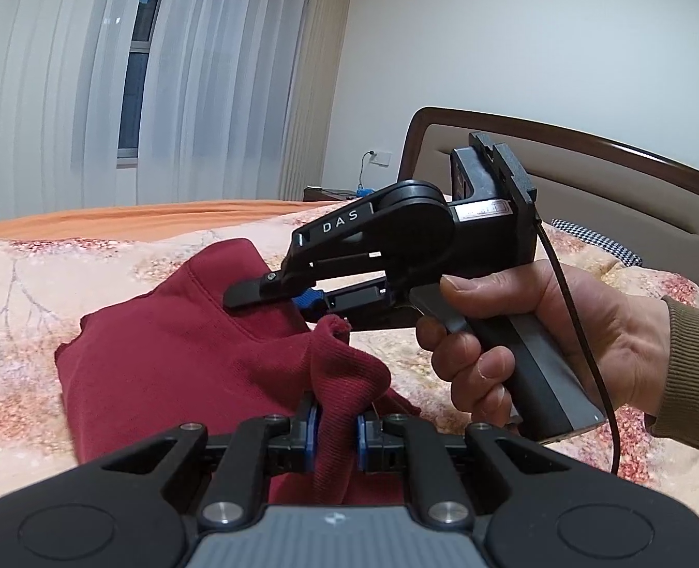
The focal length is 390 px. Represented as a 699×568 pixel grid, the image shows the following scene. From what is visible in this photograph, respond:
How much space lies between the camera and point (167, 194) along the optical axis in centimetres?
225.9

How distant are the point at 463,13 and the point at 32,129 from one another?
8.419 ft

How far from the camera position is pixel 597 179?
1.210m

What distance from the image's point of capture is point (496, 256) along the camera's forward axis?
0.195 metres

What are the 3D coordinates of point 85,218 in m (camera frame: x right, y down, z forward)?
(-0.790, -0.211, 0.950)

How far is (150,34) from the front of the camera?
5.977 feet

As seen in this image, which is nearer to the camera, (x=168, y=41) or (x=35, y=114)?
(x=35, y=114)

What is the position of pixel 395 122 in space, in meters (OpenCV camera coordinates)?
(0.294, -1.021, 2.272)

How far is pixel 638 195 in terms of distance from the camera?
107.4 cm

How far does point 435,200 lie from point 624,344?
12.9 cm

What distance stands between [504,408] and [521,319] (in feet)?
0.153

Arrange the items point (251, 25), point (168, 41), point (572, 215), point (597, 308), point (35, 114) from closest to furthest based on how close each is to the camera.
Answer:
1. point (597, 308)
2. point (572, 215)
3. point (35, 114)
4. point (168, 41)
5. point (251, 25)

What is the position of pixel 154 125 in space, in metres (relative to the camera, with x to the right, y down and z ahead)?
(-1.205, -1.016, 2.049)

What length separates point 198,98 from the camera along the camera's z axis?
84.26 inches

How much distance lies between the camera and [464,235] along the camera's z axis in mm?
186

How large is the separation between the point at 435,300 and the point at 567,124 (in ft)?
5.670

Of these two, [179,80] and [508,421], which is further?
[179,80]

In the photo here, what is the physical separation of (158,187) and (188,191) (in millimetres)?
211

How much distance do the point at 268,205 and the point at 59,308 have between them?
1048 mm

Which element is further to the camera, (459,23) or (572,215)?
(459,23)

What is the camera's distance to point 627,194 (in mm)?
1112

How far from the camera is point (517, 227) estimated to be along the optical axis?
0.592ft

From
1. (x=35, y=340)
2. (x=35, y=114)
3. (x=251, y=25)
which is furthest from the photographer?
(x=251, y=25)
